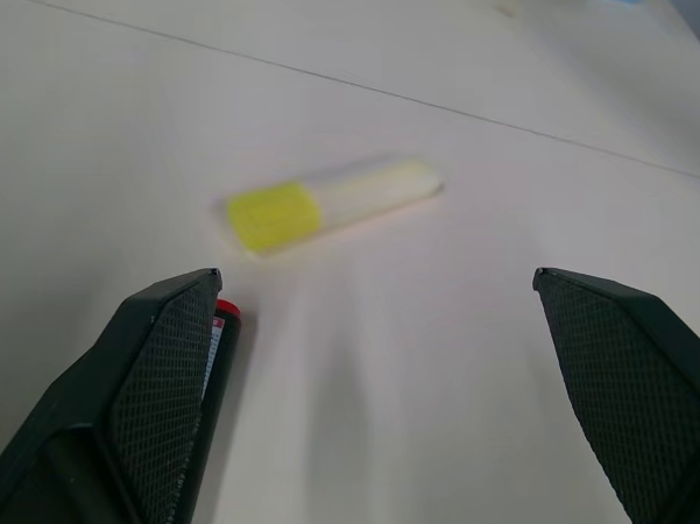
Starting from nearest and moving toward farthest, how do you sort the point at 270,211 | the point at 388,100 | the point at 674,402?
the point at 674,402 < the point at 270,211 < the point at 388,100

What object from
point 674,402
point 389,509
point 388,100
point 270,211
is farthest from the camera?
point 388,100

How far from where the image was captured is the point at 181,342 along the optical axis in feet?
0.255

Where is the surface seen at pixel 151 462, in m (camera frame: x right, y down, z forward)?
(-0.028, 0.029, 0.065)

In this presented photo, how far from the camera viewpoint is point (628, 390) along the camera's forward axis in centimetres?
7.2

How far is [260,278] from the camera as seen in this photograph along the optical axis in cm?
20.5

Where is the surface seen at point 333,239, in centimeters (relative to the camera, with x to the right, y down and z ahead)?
(-0.8, -1.1, 22.8)

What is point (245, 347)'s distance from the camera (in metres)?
0.183

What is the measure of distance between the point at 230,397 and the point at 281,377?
0.068 feet

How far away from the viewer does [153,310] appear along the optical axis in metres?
0.070

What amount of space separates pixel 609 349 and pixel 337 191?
16.7cm

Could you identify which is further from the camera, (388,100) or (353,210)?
(388,100)

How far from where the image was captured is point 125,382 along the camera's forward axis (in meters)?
0.058

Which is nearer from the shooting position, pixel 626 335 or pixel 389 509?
pixel 626 335

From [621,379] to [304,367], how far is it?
0.423 ft

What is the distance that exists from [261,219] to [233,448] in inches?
3.82

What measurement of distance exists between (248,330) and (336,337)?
1.44 inches

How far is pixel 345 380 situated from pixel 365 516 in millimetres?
49

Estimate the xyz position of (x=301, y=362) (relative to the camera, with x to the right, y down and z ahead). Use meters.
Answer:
(-0.020, 0.040, 0.185)

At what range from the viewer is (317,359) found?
188 millimetres

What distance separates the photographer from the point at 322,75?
0.330 metres

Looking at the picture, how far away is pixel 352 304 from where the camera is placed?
8.16 inches
